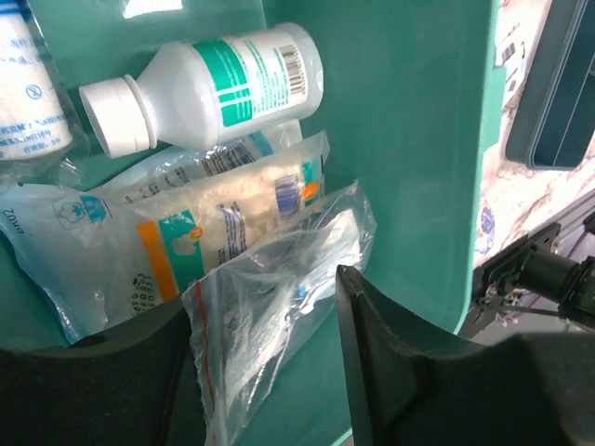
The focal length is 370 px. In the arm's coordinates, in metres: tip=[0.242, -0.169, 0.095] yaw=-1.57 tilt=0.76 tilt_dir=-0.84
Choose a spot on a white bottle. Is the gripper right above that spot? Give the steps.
White bottle: at (209, 93)
Going straight down, the gripper lands at: (277, 268)
Gap right in the picture: about -0.011 m
Gap up in the picture: about 0.068 m
Picture right, in the arm's axes = (cos(yaw), sin(yaw)) = (cos(-1.57), sin(-1.57)) = (0.001, -1.000)
Picture up, in the arm's axes = (-sin(yaw), cos(yaw)) = (1.000, 0.001)
Move = gap right * picture right + gap up * picture up = -0.011 * (0.001, -1.000) + 0.068 * (1.000, 0.001) = (0.068, 0.011) m
Target = tip + move = (0.242, -0.169) + (0.068, 0.011) = (0.310, -0.158) m
Distance to move = sqrt(0.068^2 + 0.011^2) = 0.069 m
Lined up (within 0.02 m)? 0.069 >= 0.02, so no
